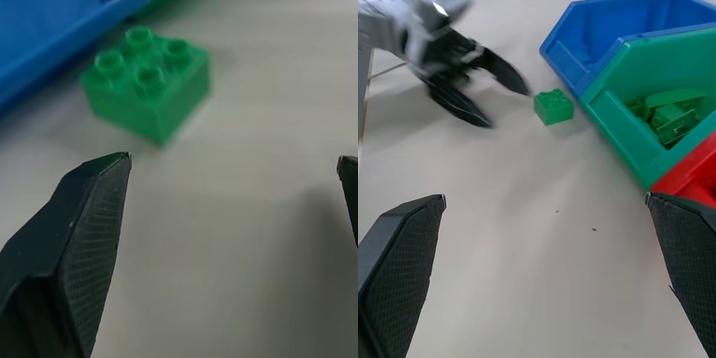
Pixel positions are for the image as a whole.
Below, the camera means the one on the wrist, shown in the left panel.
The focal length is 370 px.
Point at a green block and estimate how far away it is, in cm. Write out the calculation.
Pixel: (147, 91)
Opposite edges: (96, 56), (197, 105)
Apparent span = sqrt((197 - 96)^2 + (105 - 56)^2) = 112 px
Actual span: about 4.0 cm
Distance from the camera = focal length * actual span / apparent span = 370 * 4.0 / 112 = 13.2 cm
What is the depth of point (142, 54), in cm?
13.4
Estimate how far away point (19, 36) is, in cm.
10.6
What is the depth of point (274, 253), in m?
0.099
